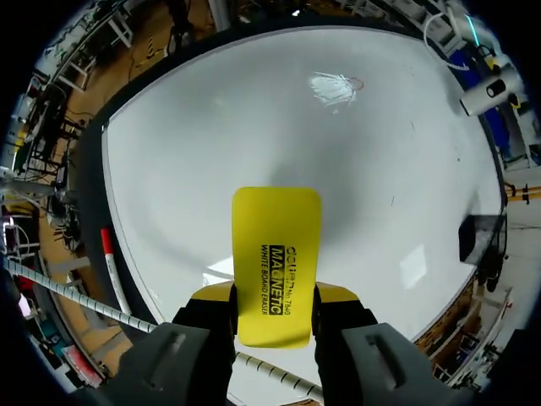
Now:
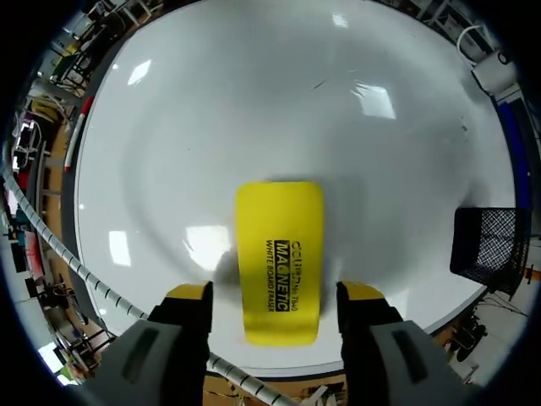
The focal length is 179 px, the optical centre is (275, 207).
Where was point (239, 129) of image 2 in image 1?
[362, 258]
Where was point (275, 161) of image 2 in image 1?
[384, 266]
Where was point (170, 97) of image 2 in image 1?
hidden
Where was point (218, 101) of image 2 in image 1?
[339, 242]
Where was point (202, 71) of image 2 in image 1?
hidden
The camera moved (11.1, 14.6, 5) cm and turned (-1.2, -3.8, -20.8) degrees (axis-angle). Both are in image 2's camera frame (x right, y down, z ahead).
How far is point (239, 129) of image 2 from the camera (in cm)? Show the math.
Same point in image 1: (362, 258)
Lens distortion: too large to triangulate
Depth by eye ≈ 12.5 cm
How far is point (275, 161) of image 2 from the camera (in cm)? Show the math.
Same point in image 1: (384, 266)
Lens distortion: too large to triangulate
Depth by eye ≈ 12.4 cm
